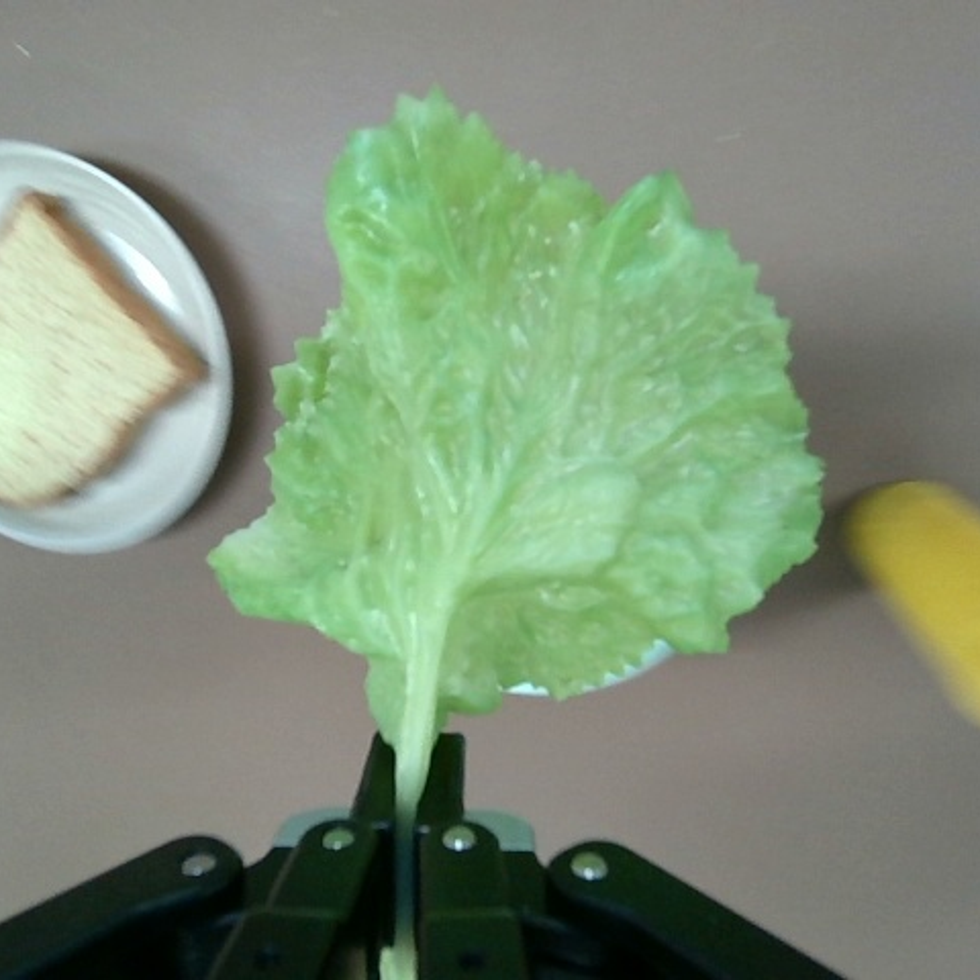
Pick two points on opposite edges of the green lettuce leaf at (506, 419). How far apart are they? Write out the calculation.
True size ≈ 11.2 cm
Endpoints: (276, 617), (722, 234)
Size in pixels = sqrt((722 - 276)^2 + (617 - 234)^2) = 588 px
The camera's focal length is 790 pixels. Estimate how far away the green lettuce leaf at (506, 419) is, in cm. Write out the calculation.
Depth = focal length * true size / size in pixels = 790 * 11.2 / 588 = 15.0 cm
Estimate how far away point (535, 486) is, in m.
0.143
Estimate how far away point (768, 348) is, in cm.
14.6
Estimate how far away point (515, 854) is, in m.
0.120
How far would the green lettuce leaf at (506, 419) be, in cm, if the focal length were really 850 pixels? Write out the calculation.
Depth = focal length * true size / size in pixels = 850 * 11.2 / 588 = 16.2 cm
